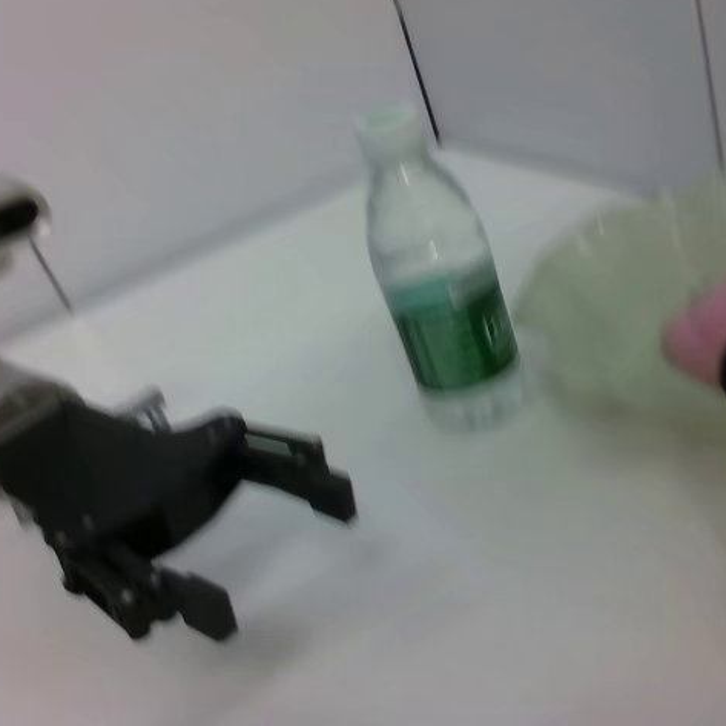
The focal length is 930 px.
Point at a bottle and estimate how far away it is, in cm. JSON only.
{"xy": [429, 243], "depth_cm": 43.9}
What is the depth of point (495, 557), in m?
0.415
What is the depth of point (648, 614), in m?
0.363
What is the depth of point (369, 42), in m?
0.889
